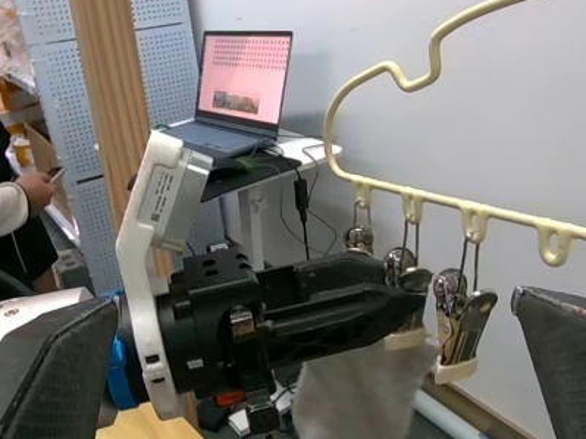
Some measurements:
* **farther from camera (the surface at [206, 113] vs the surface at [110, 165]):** The surface at [206, 113]
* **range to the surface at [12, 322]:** 239 millimeters
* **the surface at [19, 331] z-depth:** 82 millimeters
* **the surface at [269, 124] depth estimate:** 1344 millimeters
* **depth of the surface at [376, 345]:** 264 millimeters
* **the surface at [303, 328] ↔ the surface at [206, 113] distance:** 1363 millimeters
